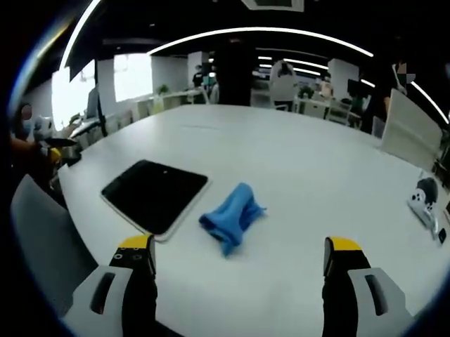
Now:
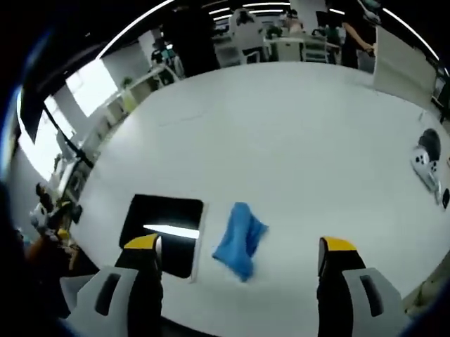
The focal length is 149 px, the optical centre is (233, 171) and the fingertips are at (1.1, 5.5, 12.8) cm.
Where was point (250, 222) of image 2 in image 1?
[249, 201]
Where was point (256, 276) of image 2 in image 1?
[243, 254]
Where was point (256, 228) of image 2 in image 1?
[254, 207]
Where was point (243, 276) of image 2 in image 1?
[227, 251]
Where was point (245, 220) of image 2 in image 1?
[247, 194]
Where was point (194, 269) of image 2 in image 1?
[173, 228]
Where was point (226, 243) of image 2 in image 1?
[220, 211]
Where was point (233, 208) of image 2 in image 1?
[236, 187]
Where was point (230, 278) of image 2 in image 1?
[210, 249]
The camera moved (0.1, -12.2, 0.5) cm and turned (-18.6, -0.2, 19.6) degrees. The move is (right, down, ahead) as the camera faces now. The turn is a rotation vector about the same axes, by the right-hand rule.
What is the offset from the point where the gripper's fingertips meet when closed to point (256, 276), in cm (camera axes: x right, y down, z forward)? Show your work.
In image 1: (243, 254)
Lens distortion: too large to triangulate
Depth ≈ 18.5 cm
Right of the camera ≈ 3.6 cm
Down from the camera ≈ 16.3 cm
From the fingertips = (right, down, depth) - fingertips = (3.6, 16.3, 18.5) - (1.1, 5.5, 12.8) = (2.5, 10.8, 5.7) cm
Between the fingers? no
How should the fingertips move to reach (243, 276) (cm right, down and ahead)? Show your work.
In image 1: (227, 251)
Lens distortion: too large to triangulate
Depth ≈ 17.2 cm
Right of the camera ≈ 1.4 cm
Down from the camera ≈ 15.0 cm
From the fingertips = (right, down, depth) - fingertips = (1.4, 15.0, 17.2) - (1.1, 5.5, 12.8) = (0.3, 9.5, 4.4) cm
Between the fingers? no
